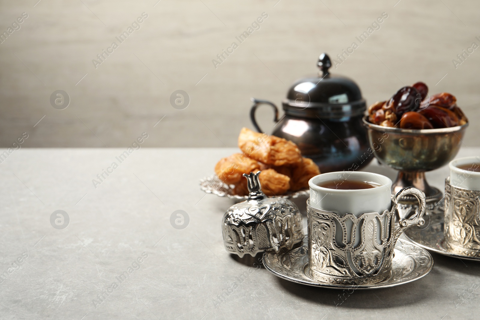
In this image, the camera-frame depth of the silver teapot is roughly 682 millimetres.
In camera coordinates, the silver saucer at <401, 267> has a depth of 474 millimetres.
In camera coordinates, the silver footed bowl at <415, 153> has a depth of 584 millimetres.
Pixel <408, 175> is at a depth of 620 millimetres.
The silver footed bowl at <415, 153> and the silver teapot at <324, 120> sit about 124 millimetres from each other.
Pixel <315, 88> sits 686 millimetres from the camera.
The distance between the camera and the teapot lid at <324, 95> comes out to 681 millimetres.
